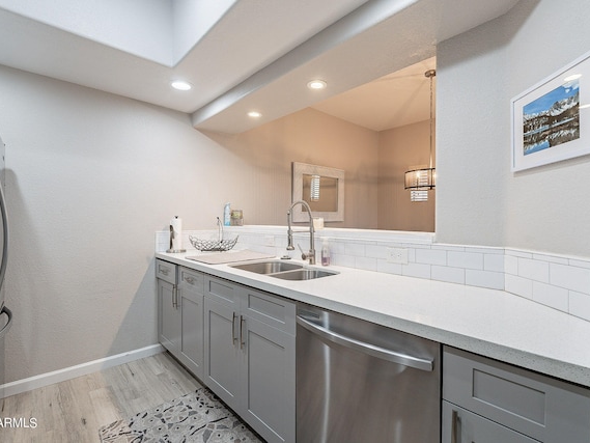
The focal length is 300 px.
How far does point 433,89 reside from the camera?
3.44 meters

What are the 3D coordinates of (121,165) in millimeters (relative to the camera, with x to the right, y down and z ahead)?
(-1535, -496, 2648)

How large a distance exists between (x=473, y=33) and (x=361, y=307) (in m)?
1.46

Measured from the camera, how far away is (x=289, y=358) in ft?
4.63

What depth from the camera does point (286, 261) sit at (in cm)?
231

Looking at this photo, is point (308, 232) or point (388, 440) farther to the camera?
point (308, 232)

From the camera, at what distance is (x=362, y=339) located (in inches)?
43.8

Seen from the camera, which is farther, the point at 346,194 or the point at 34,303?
the point at 346,194

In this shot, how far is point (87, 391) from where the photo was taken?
222 cm

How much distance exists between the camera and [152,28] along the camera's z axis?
6.74ft

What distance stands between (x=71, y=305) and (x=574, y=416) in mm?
3016

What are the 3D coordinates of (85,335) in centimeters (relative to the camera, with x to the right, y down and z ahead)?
(-174, 95, 248)

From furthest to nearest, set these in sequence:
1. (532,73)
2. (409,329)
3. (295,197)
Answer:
(295,197), (532,73), (409,329)

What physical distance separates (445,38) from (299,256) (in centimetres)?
167

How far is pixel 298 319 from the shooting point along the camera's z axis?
1.37 metres

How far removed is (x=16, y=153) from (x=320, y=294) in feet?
8.05

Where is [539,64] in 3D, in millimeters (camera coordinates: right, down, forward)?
(950, -608, 1163)

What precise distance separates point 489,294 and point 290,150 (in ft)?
9.84

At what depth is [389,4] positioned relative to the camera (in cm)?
141

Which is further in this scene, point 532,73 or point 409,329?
point 532,73

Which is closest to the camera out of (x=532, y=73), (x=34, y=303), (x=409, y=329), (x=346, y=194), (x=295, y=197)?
(x=409, y=329)

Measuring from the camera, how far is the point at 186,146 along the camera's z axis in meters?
3.04

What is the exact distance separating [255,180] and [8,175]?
214 cm
